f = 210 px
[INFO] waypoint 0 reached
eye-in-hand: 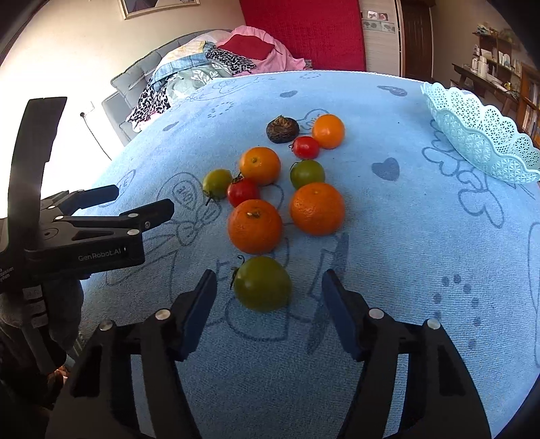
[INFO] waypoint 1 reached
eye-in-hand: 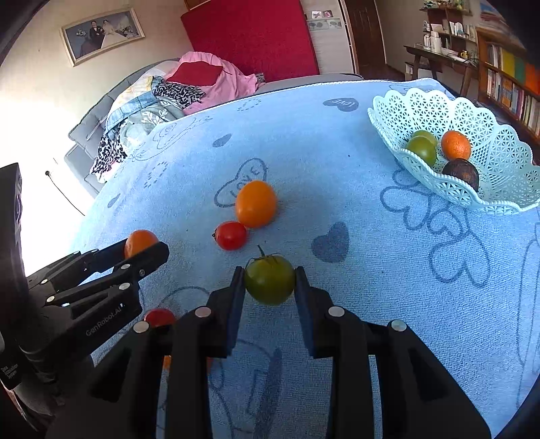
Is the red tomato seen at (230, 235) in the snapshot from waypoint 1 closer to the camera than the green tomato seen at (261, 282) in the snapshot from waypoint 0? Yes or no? no
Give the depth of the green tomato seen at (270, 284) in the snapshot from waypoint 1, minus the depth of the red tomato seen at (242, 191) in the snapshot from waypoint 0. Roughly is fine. -6 centimeters
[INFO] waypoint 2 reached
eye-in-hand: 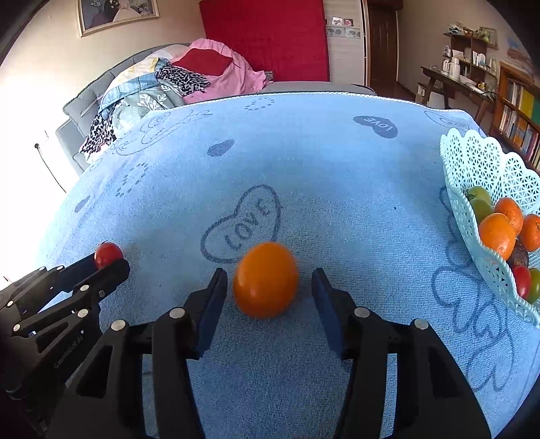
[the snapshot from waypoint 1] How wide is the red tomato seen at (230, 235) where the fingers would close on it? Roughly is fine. 3 centimeters
